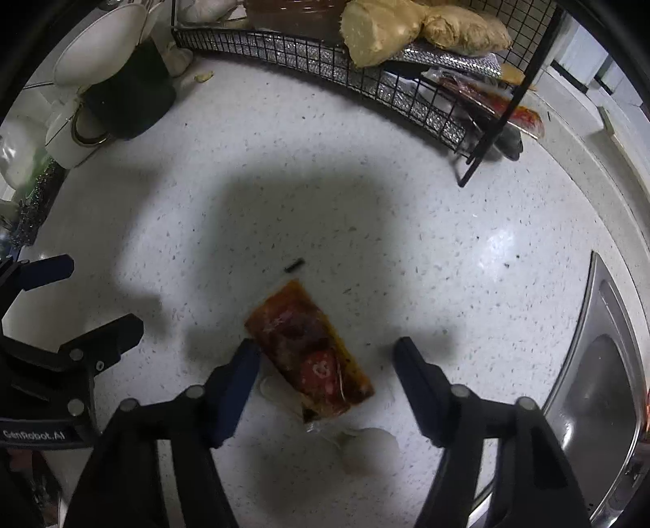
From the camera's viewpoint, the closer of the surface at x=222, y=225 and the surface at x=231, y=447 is the surface at x=231, y=447.
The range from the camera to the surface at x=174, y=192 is 14 cm.
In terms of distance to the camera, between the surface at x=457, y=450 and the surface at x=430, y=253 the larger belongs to the surface at x=430, y=253.
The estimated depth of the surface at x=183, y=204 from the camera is 14 cm.
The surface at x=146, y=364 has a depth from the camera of 11 cm.
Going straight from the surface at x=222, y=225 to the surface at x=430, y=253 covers 12 cm.
